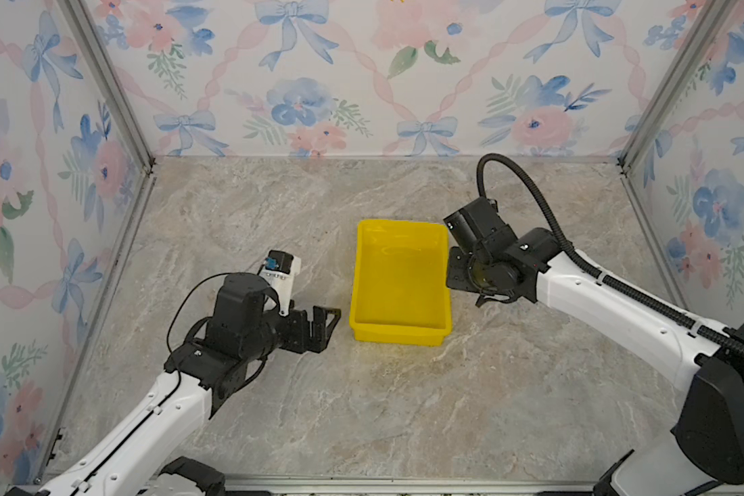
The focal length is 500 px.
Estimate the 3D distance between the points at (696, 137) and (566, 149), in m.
0.28
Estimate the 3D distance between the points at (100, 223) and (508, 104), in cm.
93.0
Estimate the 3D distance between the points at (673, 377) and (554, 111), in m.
0.80
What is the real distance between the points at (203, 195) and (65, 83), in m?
0.36
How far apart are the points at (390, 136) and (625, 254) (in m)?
0.57
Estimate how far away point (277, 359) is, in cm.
91.6
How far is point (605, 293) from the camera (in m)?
0.53
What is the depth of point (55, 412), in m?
0.91
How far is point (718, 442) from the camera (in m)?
0.45
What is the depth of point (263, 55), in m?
1.05
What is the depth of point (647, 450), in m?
0.58
